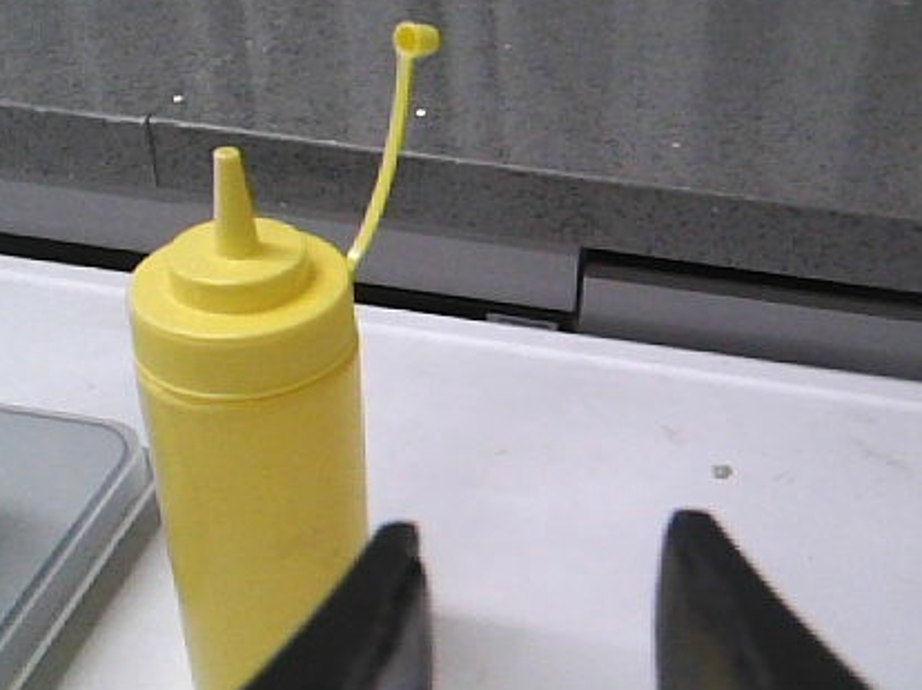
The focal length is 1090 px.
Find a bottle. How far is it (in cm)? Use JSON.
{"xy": [243, 308], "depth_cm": 29.2}
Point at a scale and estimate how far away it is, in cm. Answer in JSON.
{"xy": [45, 493], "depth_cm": 40.9}
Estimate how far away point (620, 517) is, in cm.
46.8
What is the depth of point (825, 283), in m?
0.564
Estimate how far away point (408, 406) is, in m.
0.524
